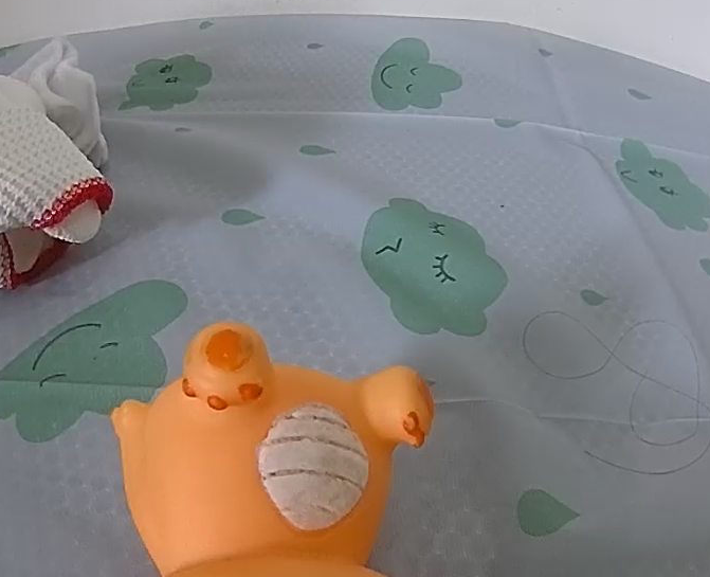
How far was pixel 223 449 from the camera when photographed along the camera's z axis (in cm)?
9.3

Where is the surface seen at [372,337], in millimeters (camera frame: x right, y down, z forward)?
(5, 13, 173)

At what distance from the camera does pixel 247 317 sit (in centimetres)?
17.8

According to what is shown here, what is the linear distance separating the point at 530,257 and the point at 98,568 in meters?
0.156

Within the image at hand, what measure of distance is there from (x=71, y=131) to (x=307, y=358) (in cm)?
14.4

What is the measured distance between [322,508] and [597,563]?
69mm

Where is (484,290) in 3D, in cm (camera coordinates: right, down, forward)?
(3.8, 0.0, 19.1)

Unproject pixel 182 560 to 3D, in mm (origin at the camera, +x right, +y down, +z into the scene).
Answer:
(-26, 40, 89)

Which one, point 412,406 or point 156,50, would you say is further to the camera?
point 156,50

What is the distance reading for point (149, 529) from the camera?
0.314 feet

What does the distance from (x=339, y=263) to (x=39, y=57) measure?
176 millimetres

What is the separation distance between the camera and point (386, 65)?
0.327 m

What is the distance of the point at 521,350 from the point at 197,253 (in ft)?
0.336

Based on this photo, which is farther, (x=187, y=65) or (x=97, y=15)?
(x=97, y=15)

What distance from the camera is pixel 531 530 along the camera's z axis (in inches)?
5.05

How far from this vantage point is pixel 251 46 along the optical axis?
348mm

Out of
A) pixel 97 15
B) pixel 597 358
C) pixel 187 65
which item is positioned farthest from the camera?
pixel 97 15

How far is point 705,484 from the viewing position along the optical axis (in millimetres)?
139

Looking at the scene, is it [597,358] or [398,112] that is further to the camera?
[398,112]

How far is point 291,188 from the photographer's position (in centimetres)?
23.2

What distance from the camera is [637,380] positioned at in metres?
0.165

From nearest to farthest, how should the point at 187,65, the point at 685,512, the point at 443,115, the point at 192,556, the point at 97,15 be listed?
the point at 192,556, the point at 685,512, the point at 443,115, the point at 187,65, the point at 97,15

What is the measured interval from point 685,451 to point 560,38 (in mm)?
292
